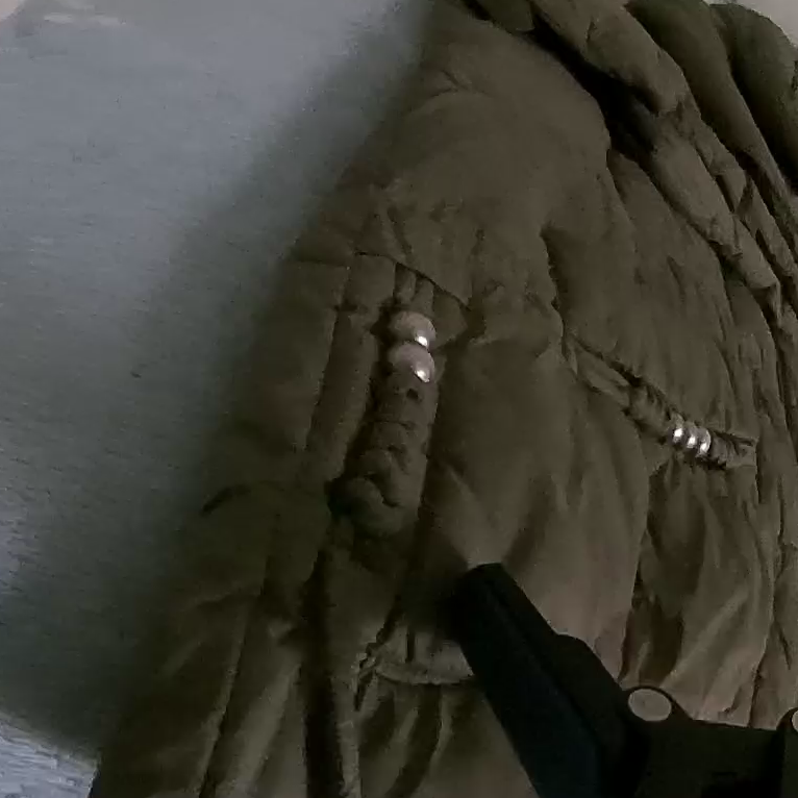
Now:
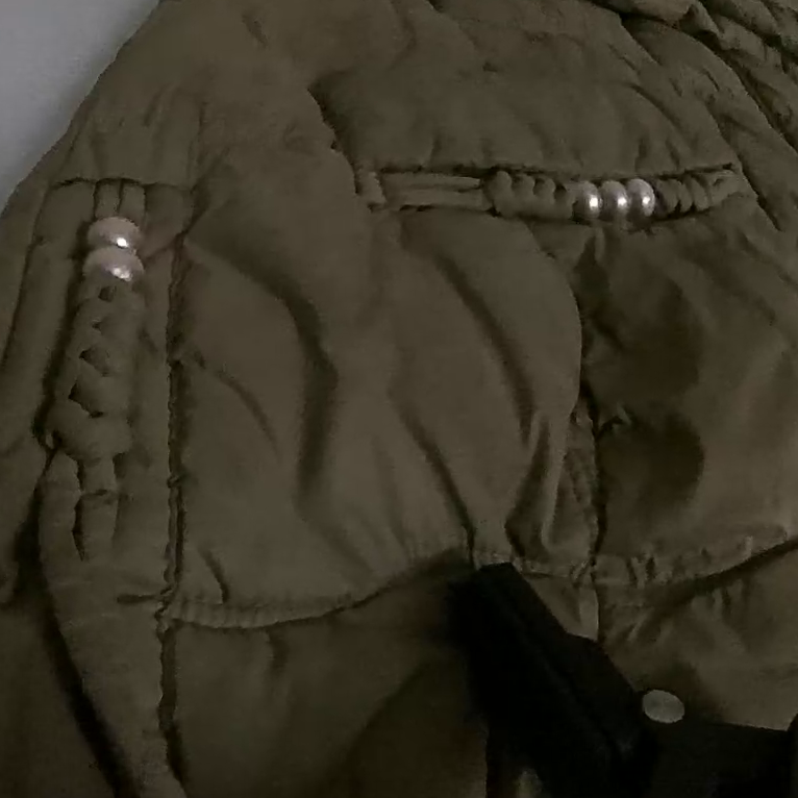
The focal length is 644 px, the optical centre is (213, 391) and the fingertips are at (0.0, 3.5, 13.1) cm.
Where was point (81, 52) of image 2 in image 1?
[322, 62]
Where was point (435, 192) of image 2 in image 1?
[604, 380]
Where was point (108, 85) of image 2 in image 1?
[407, 166]
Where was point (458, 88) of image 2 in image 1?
[633, 294]
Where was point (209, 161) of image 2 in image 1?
[480, 287]
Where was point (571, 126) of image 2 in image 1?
[684, 364]
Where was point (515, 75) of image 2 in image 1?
[655, 294]
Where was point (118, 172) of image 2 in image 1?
[418, 265]
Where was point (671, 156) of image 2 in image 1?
[726, 417]
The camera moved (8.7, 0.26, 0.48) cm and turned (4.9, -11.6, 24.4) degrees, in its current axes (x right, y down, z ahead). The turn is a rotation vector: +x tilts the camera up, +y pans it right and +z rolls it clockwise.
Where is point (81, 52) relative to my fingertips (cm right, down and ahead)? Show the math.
In image 1: (322, 62)
Lens distortion: large, but it mostly cancels out here
Without the rotation = (322, 62) rotated by (-4.9, 11.6, -24.4) degrees = (314, 76)
Parallax in x = 314 - 81 = 233 px
Pixels from centre = 314 - 213 = 101 px
Depth = (focal length * move right - pixels from centre * move ahead) / parallax = (644 * 8.7 - 101 * 0.48) / 233 = (5602.8 - 48.48) / 233 = 5554.32 / 233 = 23.8 cm
Right of the camera ≈ -5.5 cm
Down from the camera ≈ -14.1 cm
From the fingertips = (right, down, depth) - fingertips = (-5.5, -14.1, 23.8) - (0.0, 3.5, 13.1) = (-5.5, -17.6, 10.7) cm
Would the fingertips close on that exact spot? no
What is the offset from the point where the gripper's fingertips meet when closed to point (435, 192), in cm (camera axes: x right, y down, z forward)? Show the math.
In image 1: (604, 380)
Lens distortion: too large to triangulate
Depth by eye ≈ 13.8 cm
Right of the camera ≈ 5.2 cm
Down from the camera ≈ -4.6 cm
From the fingertips = (right, down, depth) - fingertips = (5.2, -4.6, 13.8) - (0.0, 3.5, 13.1) = (5.2, -8.1, 0.7) cm
Would the fingertips close on that exact spot? no
